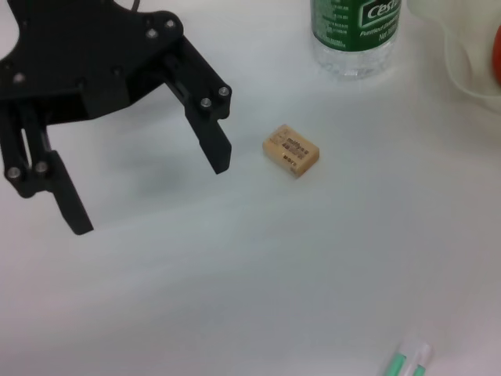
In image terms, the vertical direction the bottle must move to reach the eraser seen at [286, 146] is down.
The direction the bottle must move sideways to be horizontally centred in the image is left.
